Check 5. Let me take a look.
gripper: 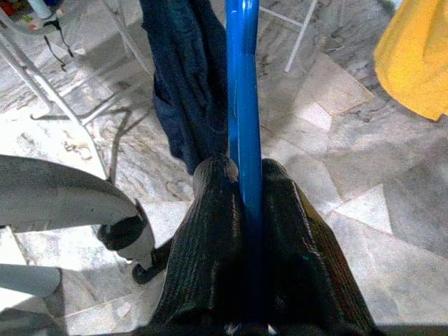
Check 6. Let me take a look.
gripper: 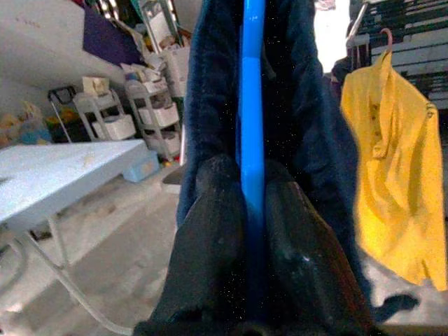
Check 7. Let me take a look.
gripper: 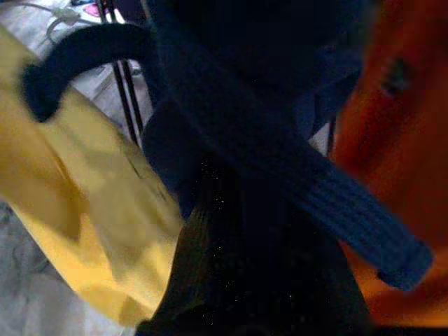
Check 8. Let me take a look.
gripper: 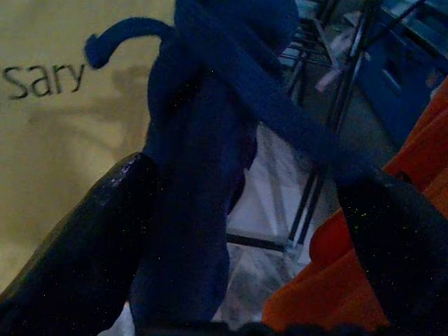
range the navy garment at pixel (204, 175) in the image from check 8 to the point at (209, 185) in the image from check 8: 0.4 centimeters.
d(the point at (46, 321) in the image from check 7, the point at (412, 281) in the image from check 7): 88.4 centimeters.
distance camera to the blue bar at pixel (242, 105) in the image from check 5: 7.5 centimeters.
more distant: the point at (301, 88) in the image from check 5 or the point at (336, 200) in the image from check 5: The point at (301, 88) in the image from check 5.
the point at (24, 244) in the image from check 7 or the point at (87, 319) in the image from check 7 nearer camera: The point at (87, 319) in the image from check 7.
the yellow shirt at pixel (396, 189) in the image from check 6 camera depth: 74.3 centimeters.
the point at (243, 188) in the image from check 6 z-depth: 7.8 centimeters.
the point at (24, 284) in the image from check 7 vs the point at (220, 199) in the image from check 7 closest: The point at (220, 199) in the image from check 7.
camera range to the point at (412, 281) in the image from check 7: 5.9 centimeters.
